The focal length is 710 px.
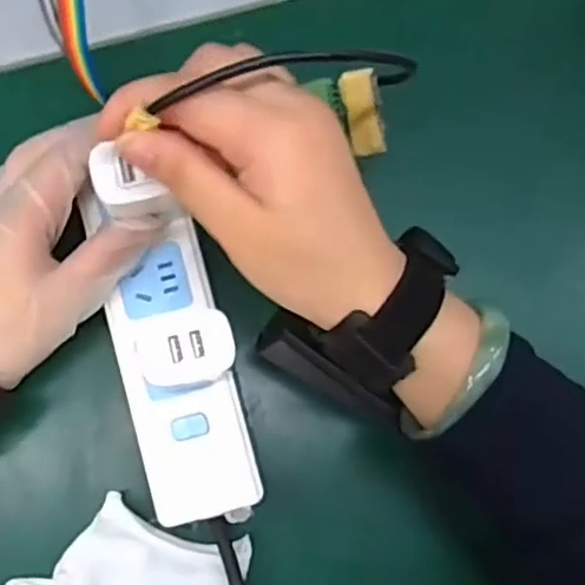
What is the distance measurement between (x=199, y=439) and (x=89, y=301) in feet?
0.28

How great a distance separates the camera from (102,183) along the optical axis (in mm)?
312

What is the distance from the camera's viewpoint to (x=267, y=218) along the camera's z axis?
0.27m

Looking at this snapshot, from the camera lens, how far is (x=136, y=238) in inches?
13.25

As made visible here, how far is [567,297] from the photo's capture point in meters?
0.45

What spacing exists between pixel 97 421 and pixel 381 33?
28.9 cm

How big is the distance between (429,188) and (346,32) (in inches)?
4.30

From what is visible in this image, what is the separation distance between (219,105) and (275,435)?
18.1cm

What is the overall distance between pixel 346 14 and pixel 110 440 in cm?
28.8

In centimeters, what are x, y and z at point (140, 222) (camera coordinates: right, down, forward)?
(-7.4, -3.2, 33.7)

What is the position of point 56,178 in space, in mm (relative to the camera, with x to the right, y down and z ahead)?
(-106, -49, 313)

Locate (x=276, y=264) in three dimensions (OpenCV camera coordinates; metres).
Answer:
(-0.008, -0.010, 0.280)

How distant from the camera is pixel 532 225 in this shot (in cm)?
46.0

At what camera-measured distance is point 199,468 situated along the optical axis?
1.113 feet

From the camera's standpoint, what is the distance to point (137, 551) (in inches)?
13.27

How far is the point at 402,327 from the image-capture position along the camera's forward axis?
0.942ft

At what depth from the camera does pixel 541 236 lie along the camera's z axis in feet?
1.50
